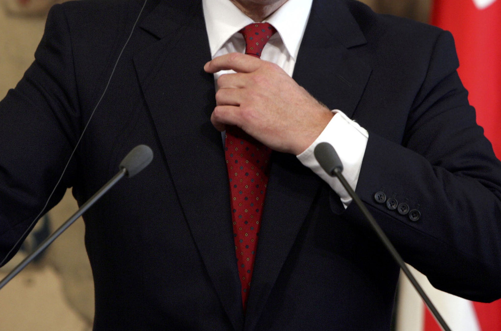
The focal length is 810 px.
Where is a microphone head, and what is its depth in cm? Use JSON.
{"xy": [137, 160], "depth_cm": 70.1}
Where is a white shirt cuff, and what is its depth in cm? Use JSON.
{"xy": [345, 149], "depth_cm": 82.4}
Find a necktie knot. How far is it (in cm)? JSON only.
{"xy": [257, 37], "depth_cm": 90.6}
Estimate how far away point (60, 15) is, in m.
0.92
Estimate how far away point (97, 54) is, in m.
0.90
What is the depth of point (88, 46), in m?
0.90
